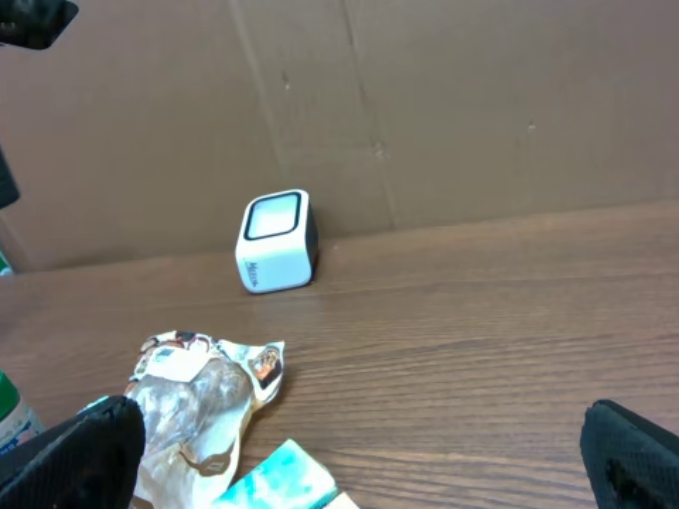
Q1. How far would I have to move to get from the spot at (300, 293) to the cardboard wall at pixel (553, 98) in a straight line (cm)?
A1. 37.2 cm.

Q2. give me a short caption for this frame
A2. A wrist camera view of a wood-grain tabletop with a few small items on it, backed by a plain brown panel.

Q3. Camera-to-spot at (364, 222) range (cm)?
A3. 65.7 cm.

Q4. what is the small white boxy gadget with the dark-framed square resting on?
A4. It's resting on the brown wood-grain tabletop.

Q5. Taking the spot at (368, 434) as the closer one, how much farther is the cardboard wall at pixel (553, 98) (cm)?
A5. 18.0 cm.

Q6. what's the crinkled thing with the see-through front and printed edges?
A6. It looks like a crumpled plastic food wrapper or packet.

